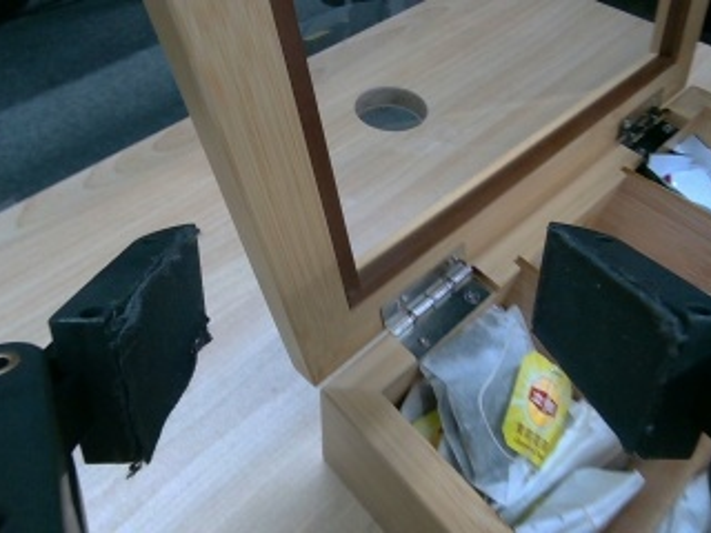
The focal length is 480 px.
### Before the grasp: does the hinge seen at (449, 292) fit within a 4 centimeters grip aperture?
yes

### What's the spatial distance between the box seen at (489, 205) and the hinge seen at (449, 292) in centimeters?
approximately 3.2 centimeters

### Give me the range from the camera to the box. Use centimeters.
approximately 16.0 centimeters

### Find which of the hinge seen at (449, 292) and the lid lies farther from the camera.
the hinge

